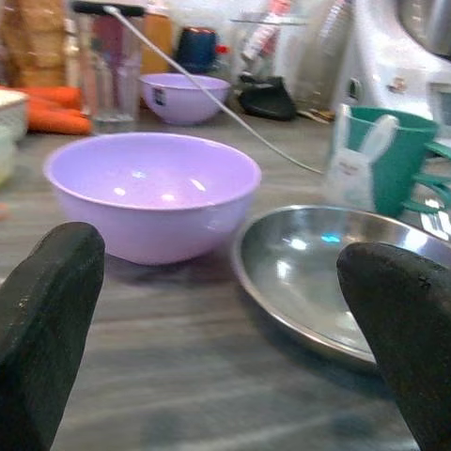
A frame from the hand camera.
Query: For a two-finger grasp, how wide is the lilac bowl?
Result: approx. 4.6 inches
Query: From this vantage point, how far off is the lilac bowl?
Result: approx. 12.2 inches
